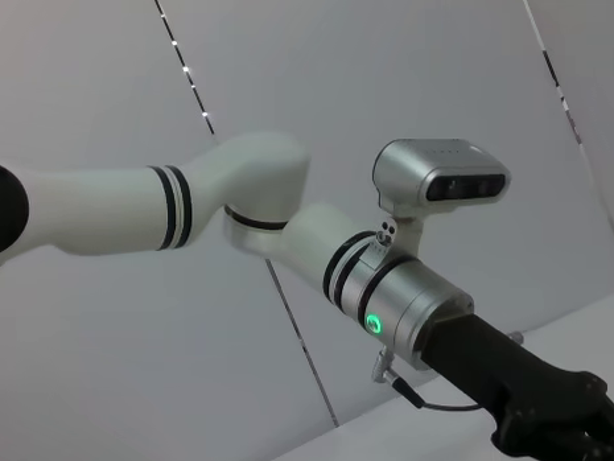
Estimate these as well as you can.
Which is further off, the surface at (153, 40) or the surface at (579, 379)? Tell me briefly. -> That would be the surface at (153, 40).
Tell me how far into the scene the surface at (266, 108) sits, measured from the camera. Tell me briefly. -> Roughly 89.5 cm.
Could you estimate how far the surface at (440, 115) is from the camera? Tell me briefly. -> About 93.2 cm from the camera.
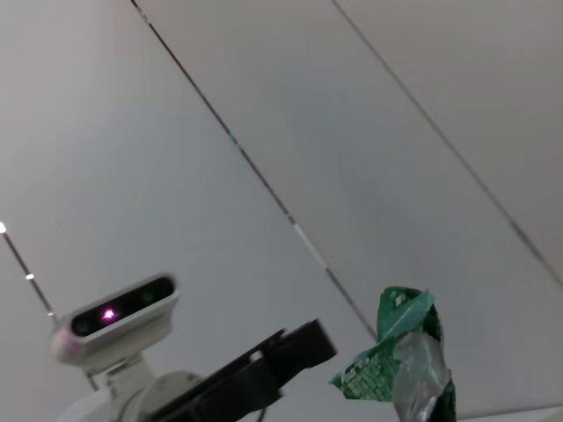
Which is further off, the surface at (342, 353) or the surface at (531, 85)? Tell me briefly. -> That would be the surface at (342, 353).
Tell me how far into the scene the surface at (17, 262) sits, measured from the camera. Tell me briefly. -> Roughly 78.5 cm.
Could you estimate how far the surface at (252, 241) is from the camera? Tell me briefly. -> About 90.8 cm from the camera.
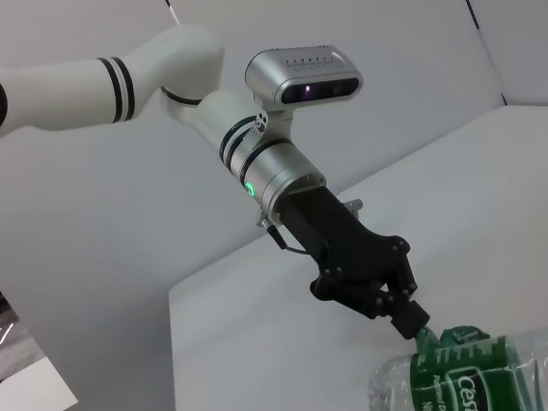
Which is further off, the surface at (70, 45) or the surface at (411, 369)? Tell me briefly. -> That would be the surface at (70, 45).
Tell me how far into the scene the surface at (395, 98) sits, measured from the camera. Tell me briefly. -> Roughly 91.0 cm.
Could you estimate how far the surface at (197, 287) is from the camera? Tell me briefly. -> About 82.4 cm from the camera.
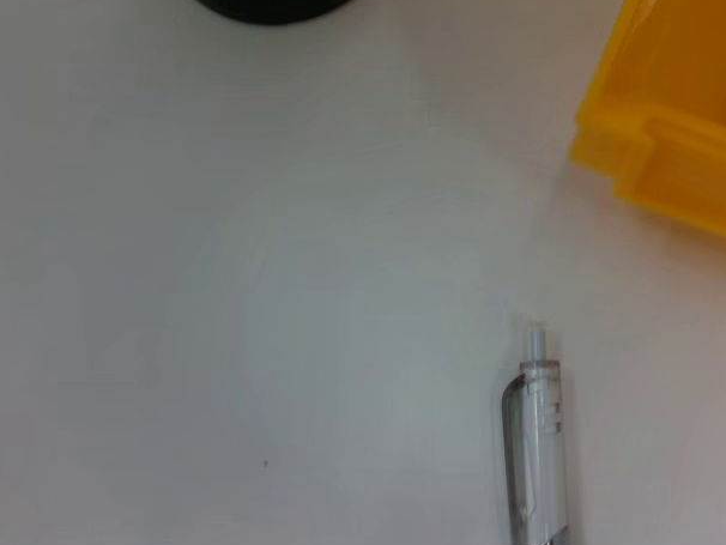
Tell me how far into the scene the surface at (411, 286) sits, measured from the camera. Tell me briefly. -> Roughly 21.1 cm.
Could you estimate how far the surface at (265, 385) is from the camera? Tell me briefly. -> About 20.7 cm from the camera.
